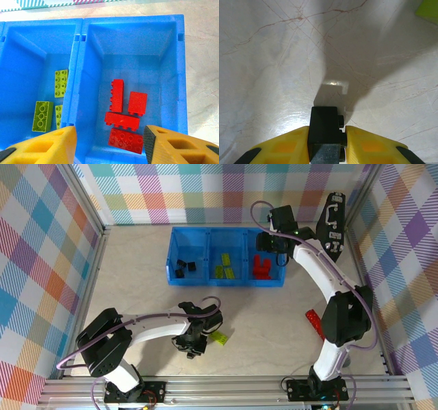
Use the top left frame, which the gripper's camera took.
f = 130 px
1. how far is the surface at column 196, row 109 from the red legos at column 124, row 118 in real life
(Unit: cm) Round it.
approx. 14 centimetres
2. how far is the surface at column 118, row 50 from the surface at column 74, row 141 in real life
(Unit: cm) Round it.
approx. 23 centimetres
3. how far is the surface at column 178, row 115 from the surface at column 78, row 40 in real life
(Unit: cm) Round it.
approx. 18 centimetres
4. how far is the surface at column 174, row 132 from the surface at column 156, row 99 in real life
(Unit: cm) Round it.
approx. 21 centimetres
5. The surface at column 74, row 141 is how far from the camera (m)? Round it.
approx. 0.09 metres
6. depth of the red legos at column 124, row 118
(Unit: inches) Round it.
approx. 10 inches
